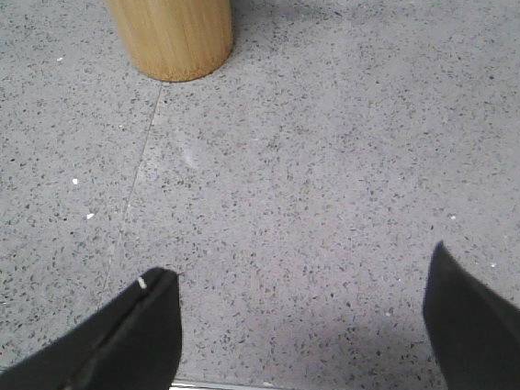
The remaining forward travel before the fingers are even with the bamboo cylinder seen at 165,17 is 20 cm.
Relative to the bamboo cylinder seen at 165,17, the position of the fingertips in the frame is lower.
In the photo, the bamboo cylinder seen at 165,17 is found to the left of the gripper.
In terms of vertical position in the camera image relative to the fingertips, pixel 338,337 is further down.
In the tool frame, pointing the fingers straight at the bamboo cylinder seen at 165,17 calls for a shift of 8 cm left and 6 cm up.
